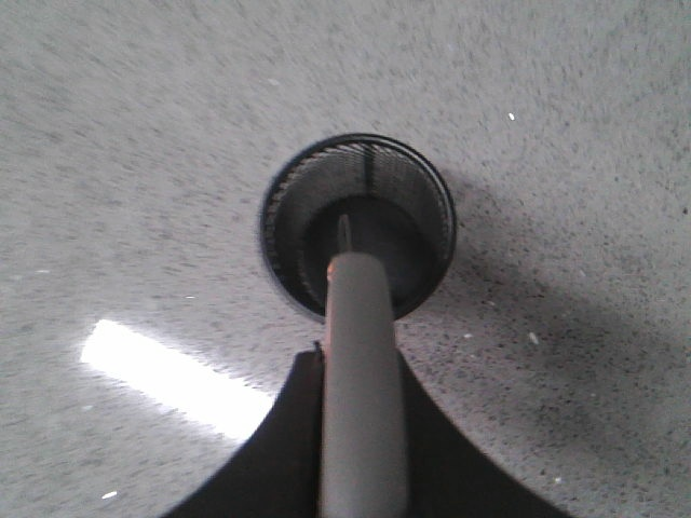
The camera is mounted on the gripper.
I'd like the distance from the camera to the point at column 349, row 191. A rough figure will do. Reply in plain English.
About 31 cm from the camera.
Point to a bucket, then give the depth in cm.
column 286, row 216, 26 cm
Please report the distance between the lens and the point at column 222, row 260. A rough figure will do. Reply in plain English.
Around 34 cm.
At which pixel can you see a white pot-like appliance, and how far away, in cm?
This image doesn't seem to have a white pot-like appliance in it.
